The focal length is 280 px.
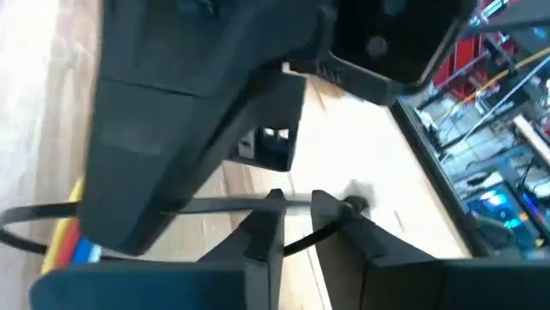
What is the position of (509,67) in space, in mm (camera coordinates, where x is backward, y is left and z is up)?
(-2351, -2020, 756)

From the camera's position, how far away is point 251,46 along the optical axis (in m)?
0.07

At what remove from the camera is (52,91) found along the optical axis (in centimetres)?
14.9

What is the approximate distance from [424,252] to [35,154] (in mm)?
161

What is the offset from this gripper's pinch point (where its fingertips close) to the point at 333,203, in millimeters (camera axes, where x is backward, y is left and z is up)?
(21, -8, 3)

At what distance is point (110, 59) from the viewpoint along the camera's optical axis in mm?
64

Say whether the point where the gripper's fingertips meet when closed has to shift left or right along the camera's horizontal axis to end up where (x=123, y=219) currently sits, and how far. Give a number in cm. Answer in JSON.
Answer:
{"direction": "left", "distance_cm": 4.2}

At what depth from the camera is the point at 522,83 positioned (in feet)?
7.41

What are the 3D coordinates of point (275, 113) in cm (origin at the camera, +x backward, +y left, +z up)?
(-11.4, -0.1, 1.7)

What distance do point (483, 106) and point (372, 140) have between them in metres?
2.84

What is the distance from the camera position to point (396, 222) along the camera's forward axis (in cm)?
29.2

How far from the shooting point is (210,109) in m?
0.07

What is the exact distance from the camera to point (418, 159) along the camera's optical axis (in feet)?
1.40

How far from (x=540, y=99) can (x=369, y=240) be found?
298.7cm

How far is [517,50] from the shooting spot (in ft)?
7.61

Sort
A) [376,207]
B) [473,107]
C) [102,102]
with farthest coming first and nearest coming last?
[473,107] > [376,207] > [102,102]

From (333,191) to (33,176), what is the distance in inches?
8.28

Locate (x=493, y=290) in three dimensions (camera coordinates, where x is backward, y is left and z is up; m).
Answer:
(-0.035, -0.028, -0.017)

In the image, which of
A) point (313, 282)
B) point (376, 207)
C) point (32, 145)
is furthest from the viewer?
point (376, 207)

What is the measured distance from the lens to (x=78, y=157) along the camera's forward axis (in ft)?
0.46

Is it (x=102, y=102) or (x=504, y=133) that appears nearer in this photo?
(x=102, y=102)

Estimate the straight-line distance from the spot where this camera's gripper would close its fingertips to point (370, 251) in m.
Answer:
0.05

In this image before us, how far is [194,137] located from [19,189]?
0.11 m

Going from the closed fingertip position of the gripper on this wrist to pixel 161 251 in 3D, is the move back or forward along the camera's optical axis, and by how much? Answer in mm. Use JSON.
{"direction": "forward", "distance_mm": 29}

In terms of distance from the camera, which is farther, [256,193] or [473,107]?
[473,107]

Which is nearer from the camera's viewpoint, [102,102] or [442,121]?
[102,102]

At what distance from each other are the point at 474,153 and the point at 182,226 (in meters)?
3.07
